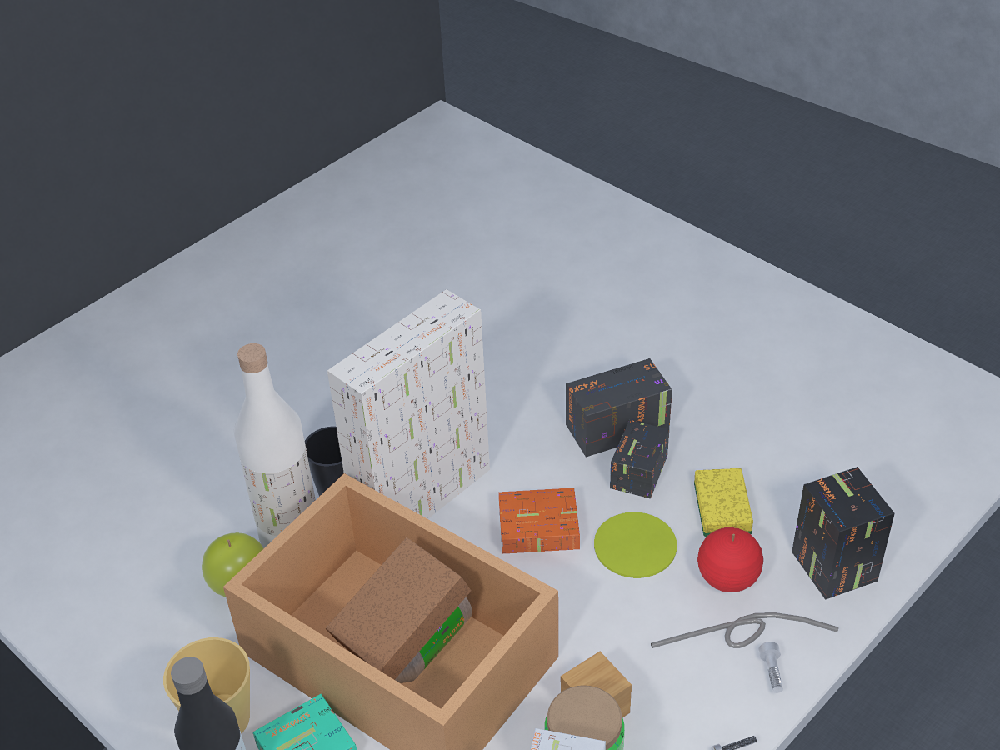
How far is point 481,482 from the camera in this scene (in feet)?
5.69

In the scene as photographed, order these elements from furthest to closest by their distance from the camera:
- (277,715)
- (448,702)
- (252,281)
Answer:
(252,281), (277,715), (448,702)

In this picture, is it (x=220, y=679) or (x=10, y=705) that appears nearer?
(x=220, y=679)

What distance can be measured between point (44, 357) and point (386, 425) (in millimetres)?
659

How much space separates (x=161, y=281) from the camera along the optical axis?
2050 millimetres

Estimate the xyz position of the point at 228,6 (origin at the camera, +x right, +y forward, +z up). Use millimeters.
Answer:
(-386, 1951, 525)

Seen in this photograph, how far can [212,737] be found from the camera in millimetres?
1304

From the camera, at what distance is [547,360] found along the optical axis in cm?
189.5

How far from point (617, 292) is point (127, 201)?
0.72m

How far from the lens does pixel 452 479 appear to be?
1.69 m

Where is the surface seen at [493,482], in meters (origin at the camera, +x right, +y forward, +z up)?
(-0.008, 1.734, -0.135)

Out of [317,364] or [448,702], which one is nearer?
[448,702]

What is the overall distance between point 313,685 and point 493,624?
0.703 feet

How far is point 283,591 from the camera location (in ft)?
5.10

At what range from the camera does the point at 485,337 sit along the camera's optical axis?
1.93 metres

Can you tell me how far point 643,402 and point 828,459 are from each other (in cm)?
24.8

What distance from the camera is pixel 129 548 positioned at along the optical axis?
1.67m
